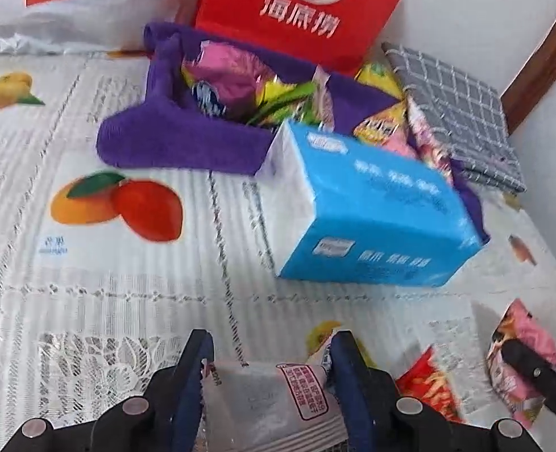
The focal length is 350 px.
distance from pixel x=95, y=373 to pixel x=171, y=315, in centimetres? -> It comes to 4.9 cm.
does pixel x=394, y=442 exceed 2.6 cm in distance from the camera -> Yes.
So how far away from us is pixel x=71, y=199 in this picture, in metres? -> About 0.183 m.
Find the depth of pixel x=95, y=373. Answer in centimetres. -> The camera is 12.9 cm from pixel x=95, y=373.
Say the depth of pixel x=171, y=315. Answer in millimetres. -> 164 mm, roughly.
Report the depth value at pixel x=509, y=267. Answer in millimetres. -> Estimated at 354 mm.
